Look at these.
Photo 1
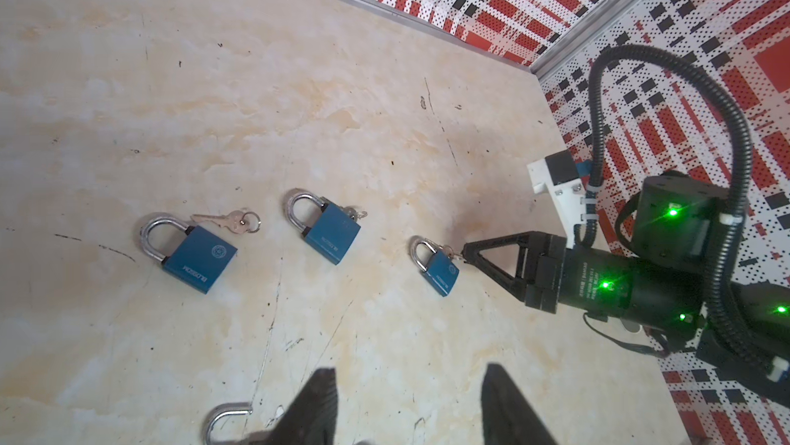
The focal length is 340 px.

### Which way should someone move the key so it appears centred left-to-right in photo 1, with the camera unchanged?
right

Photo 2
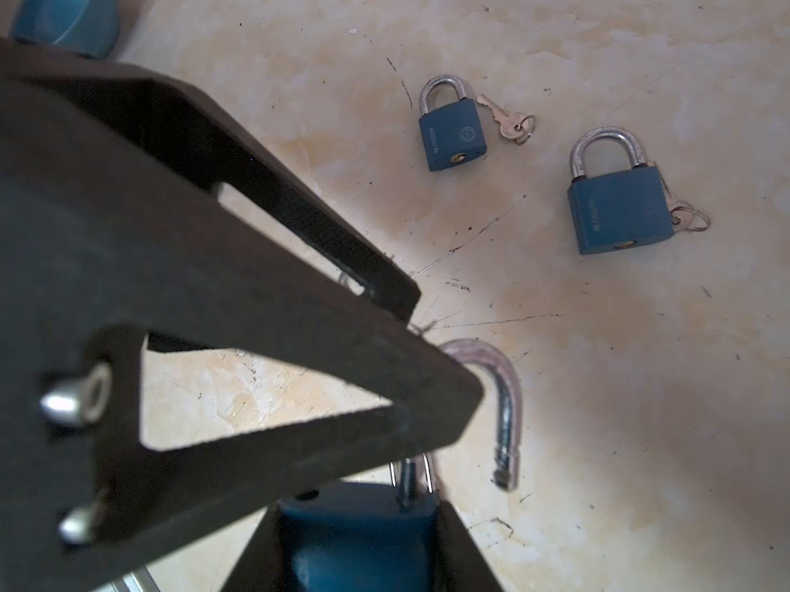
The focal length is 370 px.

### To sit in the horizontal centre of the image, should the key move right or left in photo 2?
left

